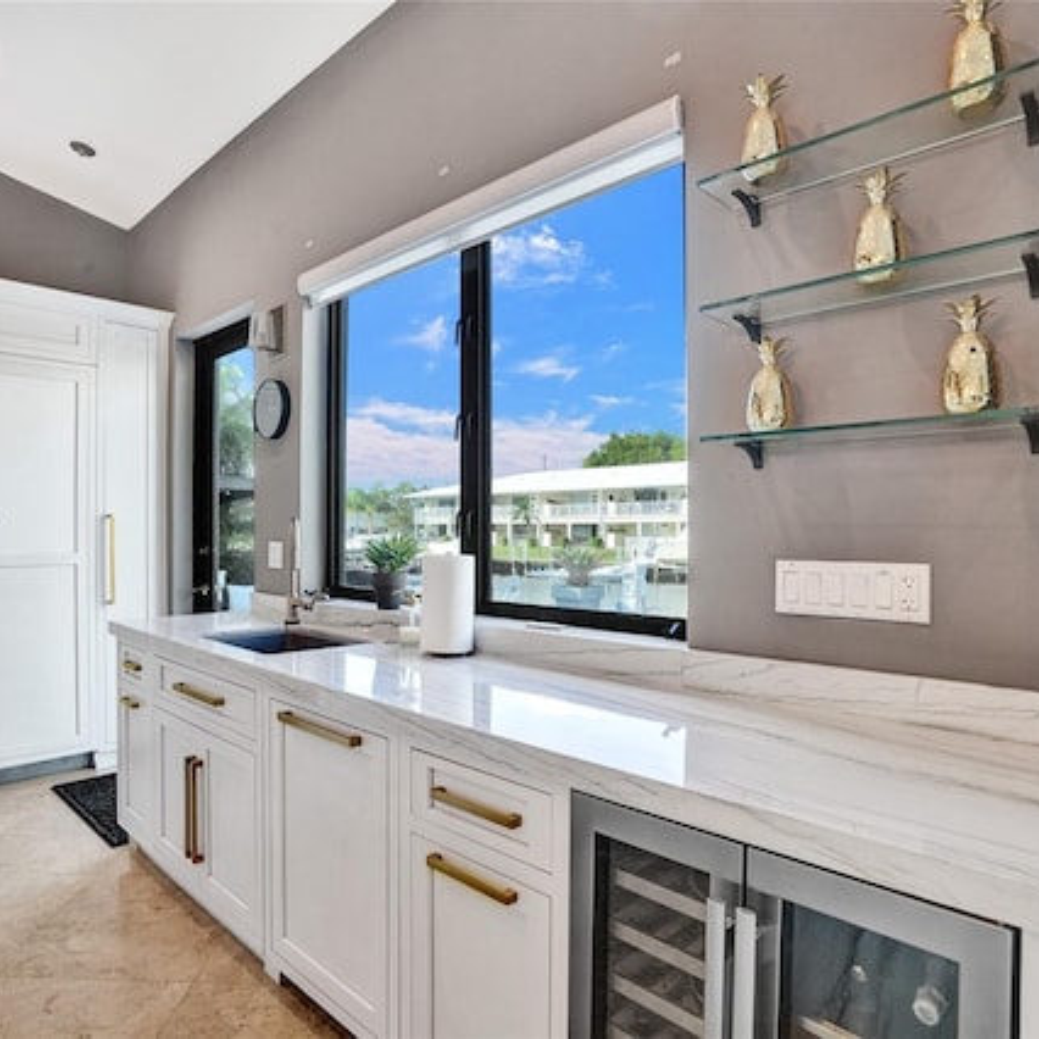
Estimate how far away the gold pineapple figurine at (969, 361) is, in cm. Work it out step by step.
Endpoints: (969, 295), (969, 413)
Real span ≈ 19.9 cm
Span in the image = 413 - 295 = 118 px
Focal length ≈ 760 px
Depth = focal length * real span / span in the image = 760 * 19.9 / 118 = 128.2 cm
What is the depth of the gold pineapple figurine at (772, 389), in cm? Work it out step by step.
Endpoints: (769, 336), (769, 431)
Real span ≈ 19.3 cm
Span in the image = 431 - 336 = 95 px
Depth = focal length * real span / span in the image = 760 * 19.3 / 95 = 154.4 cm
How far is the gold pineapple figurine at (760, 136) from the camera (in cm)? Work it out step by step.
Endpoints: (760, 75), (760, 180)
Real span ≈ 21.5 cm
Span in the image = 180 - 75 = 105 px
Depth = focal length * real span / span in the image = 760 * 21.5 / 105 = 155.6 cm
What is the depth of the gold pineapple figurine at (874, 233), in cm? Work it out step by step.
Endpoints: (888, 169), (873, 284)
Real span ≈ 21.1 cm
Span in the image = sqrt((888 - 873)^2 + (284 - 169)^2) = 116 px
Depth = focal length * real span / span in the image = 760 * 21.1 / 116 = 138.2 cm
